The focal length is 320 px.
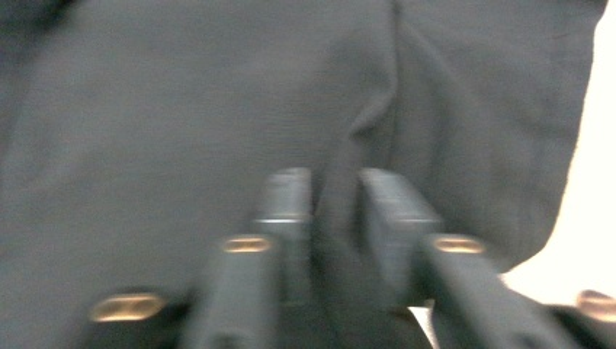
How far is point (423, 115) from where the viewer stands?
0.15 meters

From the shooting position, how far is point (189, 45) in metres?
0.18

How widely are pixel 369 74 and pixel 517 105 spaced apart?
2.87 inches

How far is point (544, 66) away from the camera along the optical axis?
0.16 meters

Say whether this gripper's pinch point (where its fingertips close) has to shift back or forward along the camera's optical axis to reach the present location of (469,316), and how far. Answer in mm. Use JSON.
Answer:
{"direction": "back", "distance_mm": 60}

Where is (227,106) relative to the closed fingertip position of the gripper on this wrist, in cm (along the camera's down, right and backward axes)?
(-4.4, -5.1, -5.5)

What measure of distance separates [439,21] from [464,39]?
1.8 cm

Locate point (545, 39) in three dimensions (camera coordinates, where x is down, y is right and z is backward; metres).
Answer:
(-0.072, 0.128, -0.167)

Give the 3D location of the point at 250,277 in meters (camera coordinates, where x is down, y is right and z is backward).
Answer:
(0.020, -0.011, -0.061)

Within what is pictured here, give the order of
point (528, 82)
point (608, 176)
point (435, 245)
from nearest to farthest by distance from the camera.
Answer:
point (435, 245)
point (608, 176)
point (528, 82)

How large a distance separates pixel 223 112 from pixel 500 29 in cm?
15.7

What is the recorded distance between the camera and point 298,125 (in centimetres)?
16.0

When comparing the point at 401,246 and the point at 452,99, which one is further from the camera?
the point at 452,99

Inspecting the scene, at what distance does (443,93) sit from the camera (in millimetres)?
156

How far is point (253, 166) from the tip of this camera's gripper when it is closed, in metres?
0.06

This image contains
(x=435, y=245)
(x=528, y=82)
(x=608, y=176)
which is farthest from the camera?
(x=528, y=82)

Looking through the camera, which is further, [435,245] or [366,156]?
[366,156]

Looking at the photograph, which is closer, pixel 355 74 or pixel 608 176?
pixel 608 176

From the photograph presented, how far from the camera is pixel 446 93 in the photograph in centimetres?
15.6

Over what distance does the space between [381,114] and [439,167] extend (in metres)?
0.04

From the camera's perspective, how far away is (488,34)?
170mm

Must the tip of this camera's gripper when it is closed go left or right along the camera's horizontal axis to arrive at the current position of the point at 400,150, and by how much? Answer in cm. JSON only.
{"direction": "right", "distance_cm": 3.5}

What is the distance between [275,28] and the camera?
7.04 inches

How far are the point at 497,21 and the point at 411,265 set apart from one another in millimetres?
166

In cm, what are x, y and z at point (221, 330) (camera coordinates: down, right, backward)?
(2.5, -1.3, -5.0)

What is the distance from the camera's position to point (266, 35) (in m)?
0.18

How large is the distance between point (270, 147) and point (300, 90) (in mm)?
34
